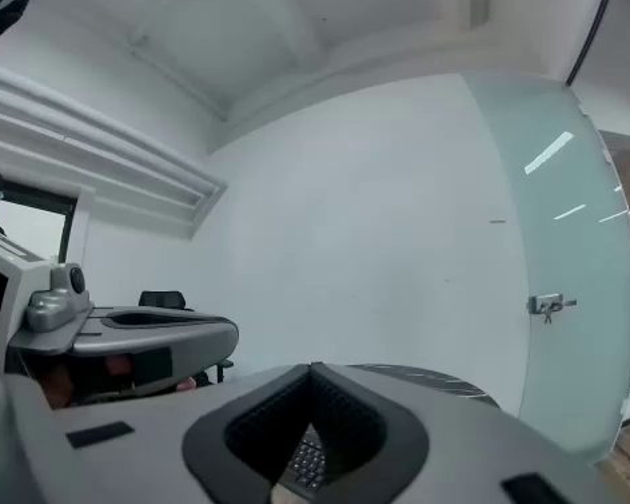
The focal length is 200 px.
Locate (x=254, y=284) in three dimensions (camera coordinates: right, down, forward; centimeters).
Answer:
(-42.3, 22.1, 135.8)

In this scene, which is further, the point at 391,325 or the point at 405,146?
the point at 405,146

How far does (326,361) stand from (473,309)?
81.7cm

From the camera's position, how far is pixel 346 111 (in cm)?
129.4

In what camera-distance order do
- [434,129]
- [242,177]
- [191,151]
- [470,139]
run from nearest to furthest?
[470,139]
[434,129]
[242,177]
[191,151]

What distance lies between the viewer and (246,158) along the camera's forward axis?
5.309ft

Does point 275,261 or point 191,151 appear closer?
point 275,261

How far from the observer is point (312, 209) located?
4.163 feet

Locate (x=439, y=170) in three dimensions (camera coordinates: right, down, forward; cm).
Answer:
(69.1, -46.0, 99.3)

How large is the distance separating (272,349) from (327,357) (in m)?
0.378

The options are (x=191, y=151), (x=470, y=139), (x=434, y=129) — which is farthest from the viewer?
(x=191, y=151)

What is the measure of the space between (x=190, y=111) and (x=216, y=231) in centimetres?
149.9

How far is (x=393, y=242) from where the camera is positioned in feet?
3.411

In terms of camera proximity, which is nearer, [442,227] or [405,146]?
[442,227]

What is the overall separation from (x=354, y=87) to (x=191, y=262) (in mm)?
2116

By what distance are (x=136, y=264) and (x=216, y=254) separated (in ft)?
2.261

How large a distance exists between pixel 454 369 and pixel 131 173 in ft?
8.036

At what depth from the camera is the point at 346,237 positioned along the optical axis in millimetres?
1150

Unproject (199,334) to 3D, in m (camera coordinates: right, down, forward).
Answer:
(-0.061, 0.043, 0.092)

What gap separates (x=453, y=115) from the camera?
3.253 ft

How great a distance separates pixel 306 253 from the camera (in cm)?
123.7

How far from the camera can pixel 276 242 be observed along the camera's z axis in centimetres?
133.7

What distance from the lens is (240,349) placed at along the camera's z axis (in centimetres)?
130.4
